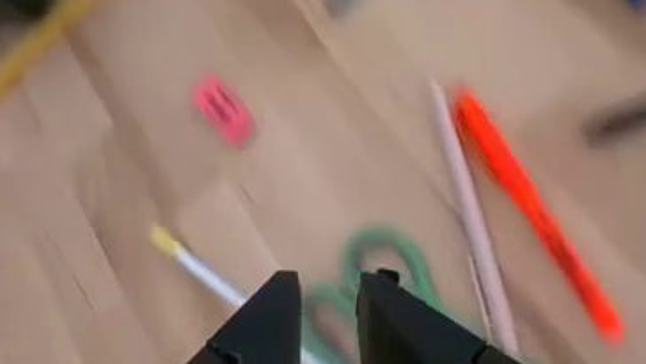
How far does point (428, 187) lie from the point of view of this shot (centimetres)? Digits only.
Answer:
30.7
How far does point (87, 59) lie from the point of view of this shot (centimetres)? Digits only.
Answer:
40.2
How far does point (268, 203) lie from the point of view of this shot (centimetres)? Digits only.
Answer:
33.0
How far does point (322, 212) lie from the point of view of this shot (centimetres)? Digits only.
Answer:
32.0
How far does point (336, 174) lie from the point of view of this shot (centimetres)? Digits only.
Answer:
32.3
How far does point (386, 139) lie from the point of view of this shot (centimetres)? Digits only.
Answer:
32.0
